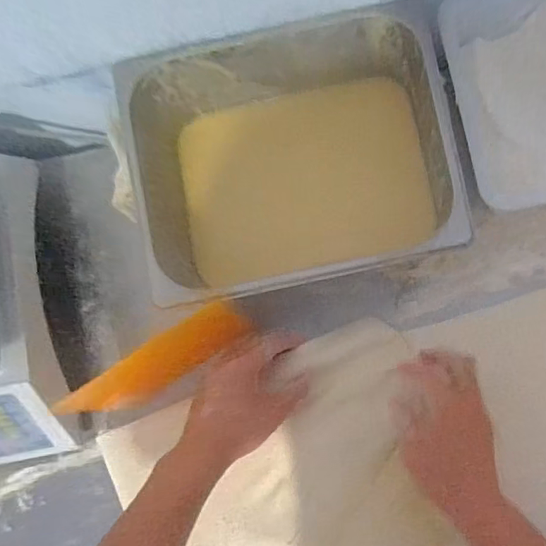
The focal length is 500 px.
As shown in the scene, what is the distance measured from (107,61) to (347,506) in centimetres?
52.6

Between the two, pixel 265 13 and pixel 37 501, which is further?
pixel 37 501

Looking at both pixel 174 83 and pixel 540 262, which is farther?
pixel 174 83

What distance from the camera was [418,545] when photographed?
0.477 meters

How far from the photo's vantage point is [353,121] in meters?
0.610

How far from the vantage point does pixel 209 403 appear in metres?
0.474

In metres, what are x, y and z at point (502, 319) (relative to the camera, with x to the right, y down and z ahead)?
(0.256, 0.051, 0.509)

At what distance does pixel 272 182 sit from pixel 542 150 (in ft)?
1.027

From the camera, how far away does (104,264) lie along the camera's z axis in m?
0.673

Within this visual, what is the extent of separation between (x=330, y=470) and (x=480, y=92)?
1.467ft

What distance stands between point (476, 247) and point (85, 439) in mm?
497

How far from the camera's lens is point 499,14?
537 mm

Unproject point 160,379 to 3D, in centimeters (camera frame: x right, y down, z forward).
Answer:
(-11.2, 11.8, 55.7)

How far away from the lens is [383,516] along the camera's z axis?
0.492 metres

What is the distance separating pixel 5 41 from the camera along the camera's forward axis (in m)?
0.592

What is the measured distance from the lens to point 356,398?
0.515 meters

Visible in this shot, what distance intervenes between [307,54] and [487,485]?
1.597 ft

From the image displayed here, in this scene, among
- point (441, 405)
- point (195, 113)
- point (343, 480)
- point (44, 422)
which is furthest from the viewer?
point (195, 113)

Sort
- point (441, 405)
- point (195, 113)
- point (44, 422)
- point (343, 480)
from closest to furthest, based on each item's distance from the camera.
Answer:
point (441, 405) < point (343, 480) < point (44, 422) < point (195, 113)

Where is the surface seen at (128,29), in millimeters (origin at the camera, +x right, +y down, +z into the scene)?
(-128, -232, 576)

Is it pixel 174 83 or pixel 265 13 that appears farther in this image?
pixel 174 83

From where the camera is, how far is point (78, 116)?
0.666 meters

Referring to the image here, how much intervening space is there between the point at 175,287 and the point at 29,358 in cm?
16.7
